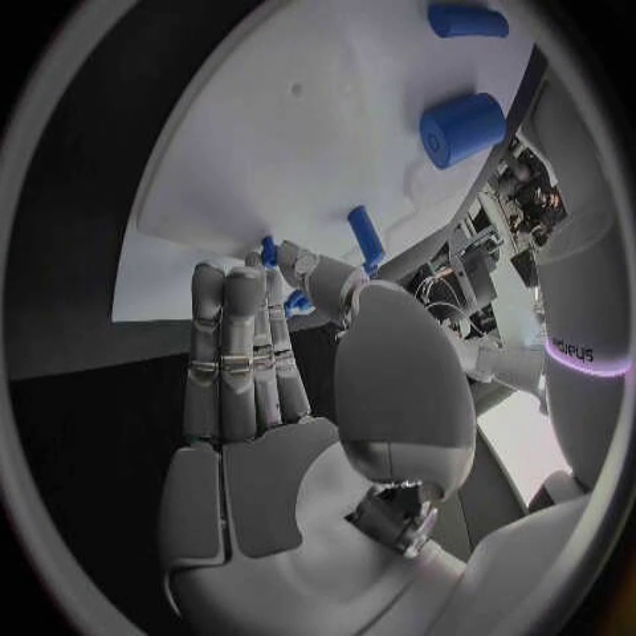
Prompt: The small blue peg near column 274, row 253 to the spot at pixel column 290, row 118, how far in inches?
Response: 2.5

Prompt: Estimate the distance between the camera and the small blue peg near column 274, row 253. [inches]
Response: 4.3

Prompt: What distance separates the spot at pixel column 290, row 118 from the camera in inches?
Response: 2.2

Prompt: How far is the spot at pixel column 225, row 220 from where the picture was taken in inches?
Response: 3.3

